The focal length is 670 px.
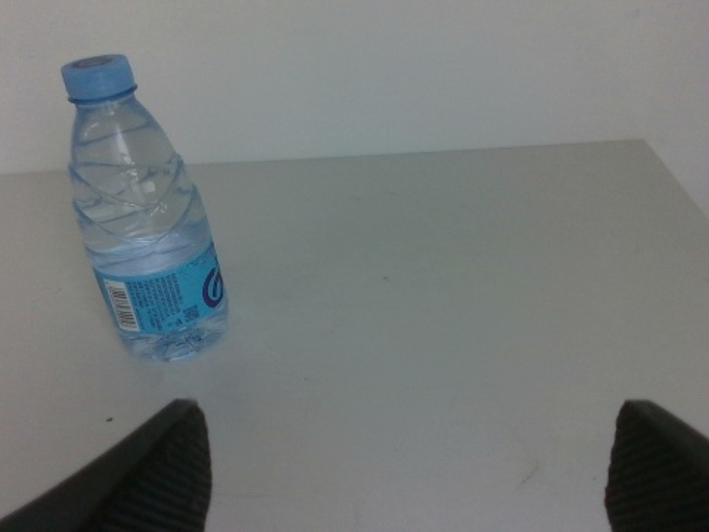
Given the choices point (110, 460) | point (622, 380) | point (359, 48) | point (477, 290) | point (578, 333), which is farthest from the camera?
point (359, 48)

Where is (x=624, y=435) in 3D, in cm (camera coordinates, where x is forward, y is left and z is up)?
(11.1, -4.5, -2.8)

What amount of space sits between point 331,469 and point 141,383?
0.429 feet

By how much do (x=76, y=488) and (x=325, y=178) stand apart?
21.34 inches

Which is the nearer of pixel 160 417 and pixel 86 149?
pixel 160 417

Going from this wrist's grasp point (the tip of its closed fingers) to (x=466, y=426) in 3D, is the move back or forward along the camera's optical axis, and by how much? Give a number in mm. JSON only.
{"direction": "forward", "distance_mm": 203}

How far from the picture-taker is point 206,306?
0.379 m

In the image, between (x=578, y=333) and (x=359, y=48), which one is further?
(x=359, y=48)

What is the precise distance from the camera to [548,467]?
295mm

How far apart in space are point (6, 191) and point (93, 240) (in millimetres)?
370

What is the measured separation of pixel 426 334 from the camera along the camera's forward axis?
390 millimetres

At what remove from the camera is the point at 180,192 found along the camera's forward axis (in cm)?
35.4

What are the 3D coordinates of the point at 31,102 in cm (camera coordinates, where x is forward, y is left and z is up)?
(61.1, 29.1, 14.7)

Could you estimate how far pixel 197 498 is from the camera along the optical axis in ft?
0.367

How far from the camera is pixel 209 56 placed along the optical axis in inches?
22.98

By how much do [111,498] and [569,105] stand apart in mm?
597

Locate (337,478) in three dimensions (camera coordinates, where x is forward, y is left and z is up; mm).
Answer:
(300, 8, -95)

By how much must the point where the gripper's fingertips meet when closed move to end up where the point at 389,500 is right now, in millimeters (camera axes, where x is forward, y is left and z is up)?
(169, -5, -68)

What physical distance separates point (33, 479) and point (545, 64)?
50.2 centimetres

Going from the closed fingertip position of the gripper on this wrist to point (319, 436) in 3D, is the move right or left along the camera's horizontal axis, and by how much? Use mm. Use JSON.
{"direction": "left", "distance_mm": 26}

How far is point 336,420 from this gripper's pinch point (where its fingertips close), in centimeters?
22.1

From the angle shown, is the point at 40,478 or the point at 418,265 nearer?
the point at 40,478

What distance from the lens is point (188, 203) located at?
0.360 metres

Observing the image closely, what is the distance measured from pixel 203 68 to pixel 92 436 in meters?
0.359

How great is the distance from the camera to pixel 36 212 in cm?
60.4

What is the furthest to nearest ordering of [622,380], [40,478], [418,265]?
1. [418,265]
2. [622,380]
3. [40,478]

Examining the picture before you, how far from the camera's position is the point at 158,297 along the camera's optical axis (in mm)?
361
